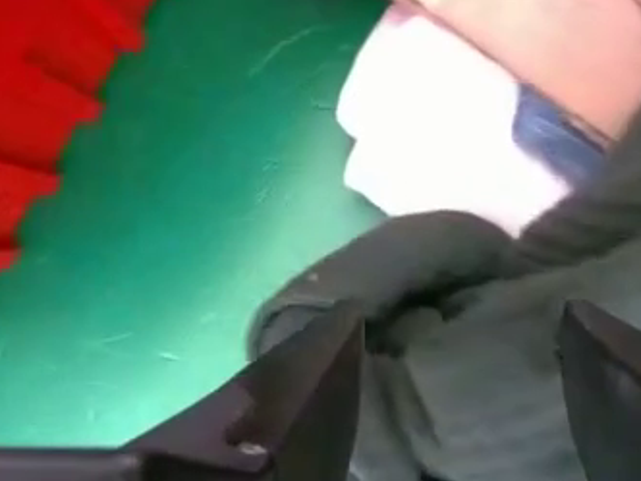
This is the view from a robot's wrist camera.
Question: What is the distance between the spot at pixel (545, 296) and the spot at pixel (99, 205), measured point to point in inches?
Answer: 7.1 inches.

Question: How far is the spot at pixel (408, 140) away from the spot at pixel (472, 31) in inches?
Answer: 1.5 inches.

Question: Determine whether the spot at pixel (195, 215) or the spot at pixel (408, 140) is closer to the camera.
Answer: The spot at pixel (408, 140).

Question: How much further from the camera does the spot at pixel (545, 296) appear to be than the spot at pixel (593, 337) in inches?
Answer: 2.3 inches.

Question: From the viewpoint of this shot, is the spot at pixel (472, 31) under 16 inches away?
Answer: Yes.

Question: what is distance of the spot at pixel (91, 381) to the camera
(Unit: inches)
Answer: 9.9 inches.

Question: Camera-to-spot at pixel (99, 205) range in inches?
Answer: 10.0 inches.

Question: Find the real distance, not the image one, between the spot at pixel (593, 337) and the spot at pixel (91, 381). (Unit: inches)
Answer: 8.4 inches.

